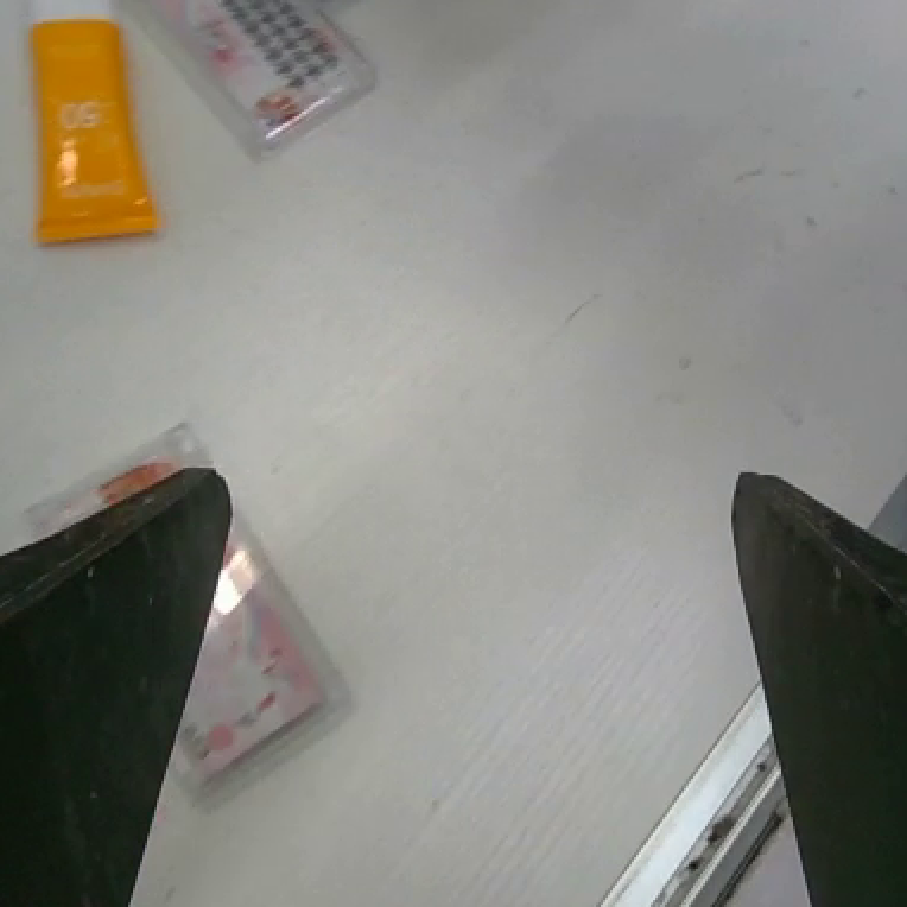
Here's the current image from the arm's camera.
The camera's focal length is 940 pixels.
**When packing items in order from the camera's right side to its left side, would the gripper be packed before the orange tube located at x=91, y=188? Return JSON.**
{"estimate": "yes"}

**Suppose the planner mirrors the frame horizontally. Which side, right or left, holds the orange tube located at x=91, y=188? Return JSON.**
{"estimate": "right"}

